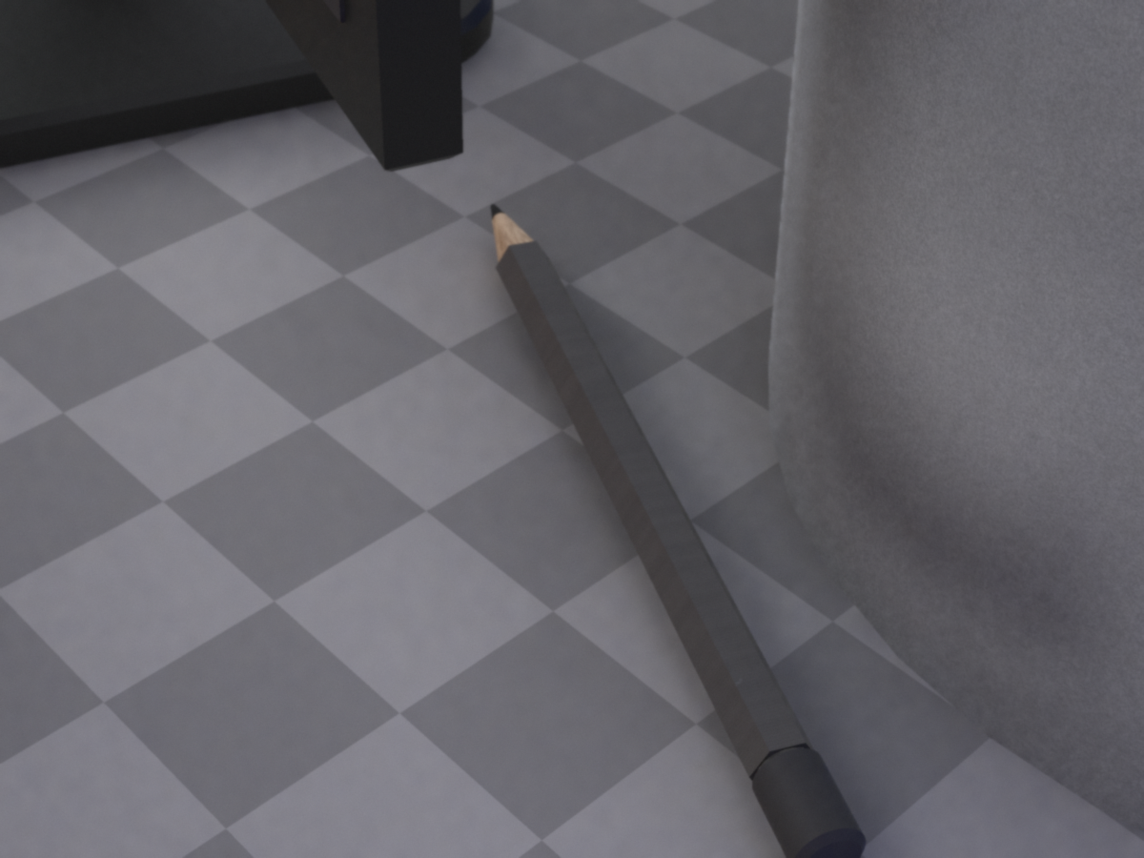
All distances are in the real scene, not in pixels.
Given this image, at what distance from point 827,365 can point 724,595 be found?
0.112ft

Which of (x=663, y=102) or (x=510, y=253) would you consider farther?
(x=663, y=102)

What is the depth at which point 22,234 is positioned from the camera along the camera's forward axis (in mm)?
322

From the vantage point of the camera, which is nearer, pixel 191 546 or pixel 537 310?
pixel 191 546

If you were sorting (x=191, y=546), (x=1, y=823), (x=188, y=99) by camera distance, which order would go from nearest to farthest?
1. (x=1, y=823)
2. (x=191, y=546)
3. (x=188, y=99)

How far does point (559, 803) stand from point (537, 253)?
0.108m

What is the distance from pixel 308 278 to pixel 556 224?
4.6 cm

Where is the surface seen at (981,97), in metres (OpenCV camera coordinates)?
(0.044, -0.035, 0.194)

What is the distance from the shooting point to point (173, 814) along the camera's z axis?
227 mm

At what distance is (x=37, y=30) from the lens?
1.175 feet

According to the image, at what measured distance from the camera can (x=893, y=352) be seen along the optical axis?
226mm

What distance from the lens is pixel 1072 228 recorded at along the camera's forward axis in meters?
0.190

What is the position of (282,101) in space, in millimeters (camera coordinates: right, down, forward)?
(-56, -64, 353)

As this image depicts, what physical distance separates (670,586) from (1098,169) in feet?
0.296

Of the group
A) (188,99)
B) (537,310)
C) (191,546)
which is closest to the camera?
(191,546)

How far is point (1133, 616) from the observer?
21.0cm

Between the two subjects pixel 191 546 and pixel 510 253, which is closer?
pixel 191 546

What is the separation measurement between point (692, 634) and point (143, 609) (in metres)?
0.077

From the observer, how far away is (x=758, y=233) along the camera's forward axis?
32.8cm

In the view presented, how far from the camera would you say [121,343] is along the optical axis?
29.9 cm

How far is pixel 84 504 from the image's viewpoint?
269mm

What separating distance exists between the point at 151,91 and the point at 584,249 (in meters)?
0.090

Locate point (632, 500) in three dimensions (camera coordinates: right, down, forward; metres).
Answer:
(0.009, 0.010, 0.261)
